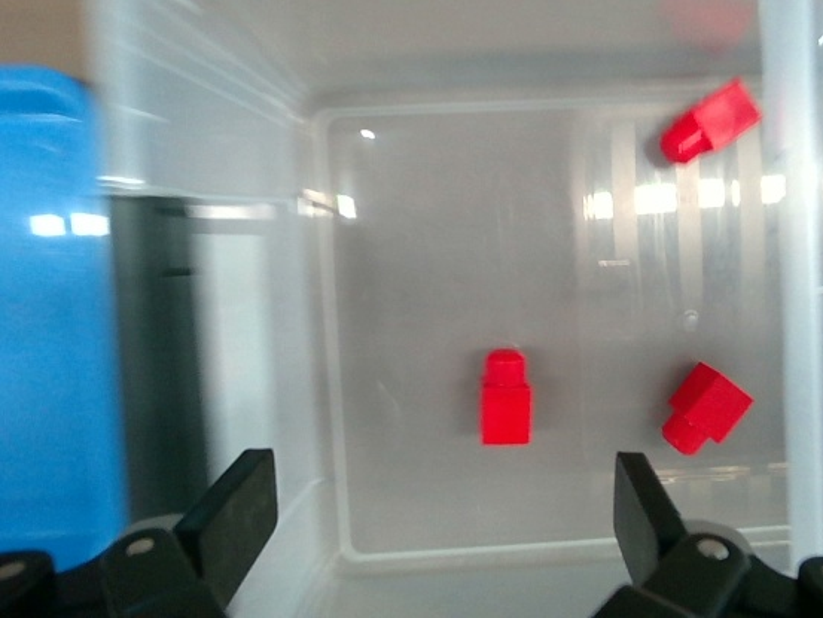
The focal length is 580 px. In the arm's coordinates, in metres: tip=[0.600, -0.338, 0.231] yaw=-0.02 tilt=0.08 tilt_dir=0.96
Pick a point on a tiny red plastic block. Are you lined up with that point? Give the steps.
Tiny red plastic block: pixel (725, 112)
Going straight down, the gripper lands at: (452, 352)
Error right in the picture: about 0.170 m
Error up in the picture: about 0.149 m
Picture right, in the arm's axes = (cos(yaw), sin(yaw)) = (cos(-0.02), sin(-0.02)) = (1.000, -0.020)
Picture up, in the arm's axes = (-sin(yaw), cos(yaw)) = (0.020, 1.000)
Move = error right * picture right + error up * picture up = 0.170 * (1.000, -0.020) + 0.149 * (0.020, 1.000) = (0.173, 0.146) m
Target = tip + move = (0.600, -0.338) + (0.173, 0.146) = (0.773, -0.192) m
Distance to move = sqrt(0.173^2 + 0.146^2) = 0.226 m
Lined up (within 0.02 m)? 0.226 >= 0.02, so no
